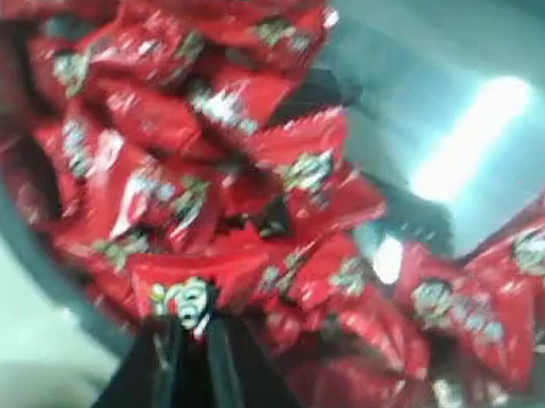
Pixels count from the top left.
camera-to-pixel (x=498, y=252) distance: 21 centimetres
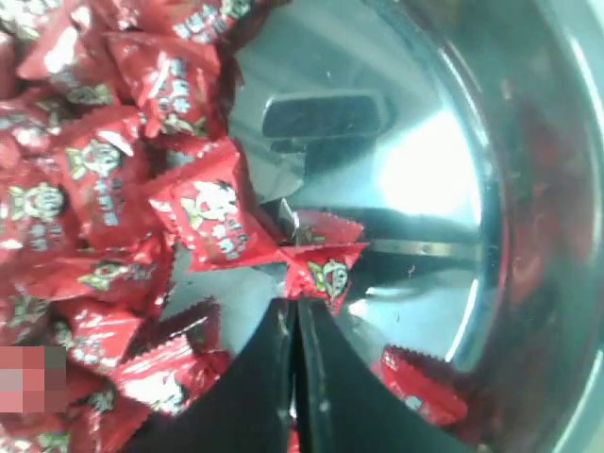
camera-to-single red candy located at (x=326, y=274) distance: 12 centimetres
